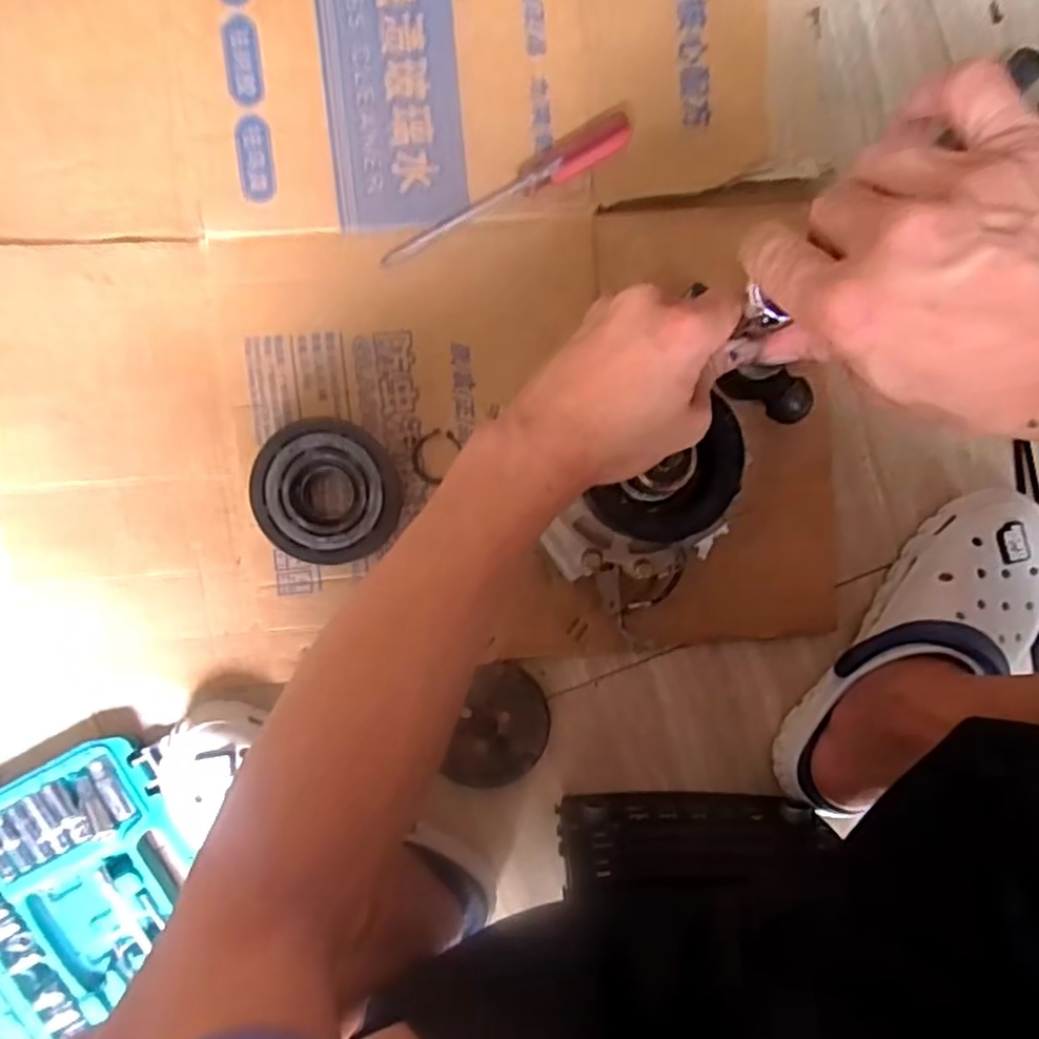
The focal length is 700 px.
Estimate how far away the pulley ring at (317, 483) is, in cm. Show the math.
Edges: (248, 489), (403, 489)
Physical size parallel to the image plane ≈ 11.5 cm
Size in pixels = 403 - 248 = 155 px
Distance = focal length · physical size / size in pixels = 700 · 11.5 / 155 = 51.9 cm
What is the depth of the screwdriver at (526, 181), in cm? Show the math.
Edges: (381, 265), (627, 112)
Physical size parallel to the image plane ≈ 20.6 cm
Size in pixels = √((627 - 381)² + (265 - 112)²) = 290 px
Distance = focal length · physical size / size in pixels = 700 · 20.6 / 290 = 49.7 cm
